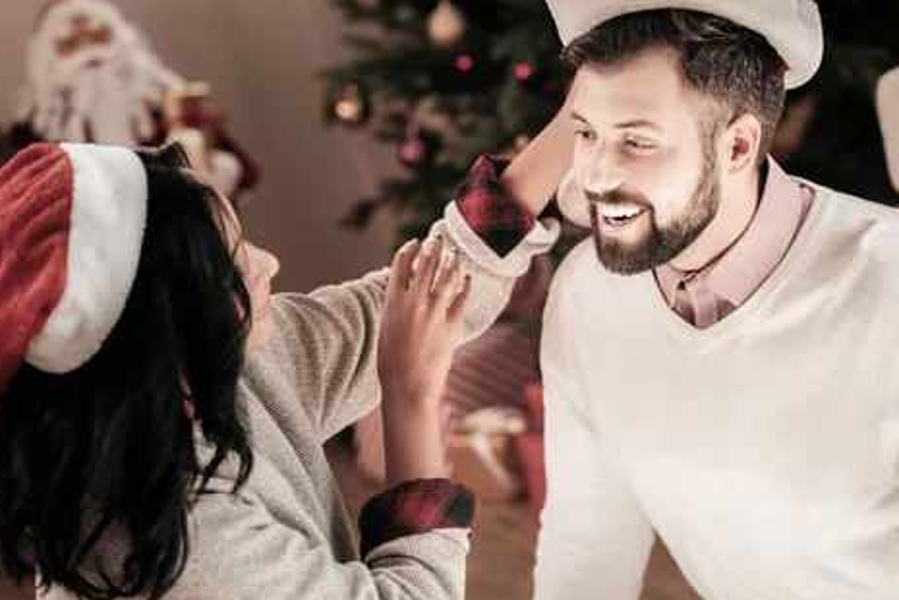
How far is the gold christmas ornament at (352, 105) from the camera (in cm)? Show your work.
Edges: (351, 84), (351, 126)
Physical span ≈ 8.5 cm
Span in pixels = 126 - 84 = 42 px
Focal length ≈ 1470 px
Distance = focal length · physical span / span in pixels = 1470 · 8.5 / 42 = 297.5 cm
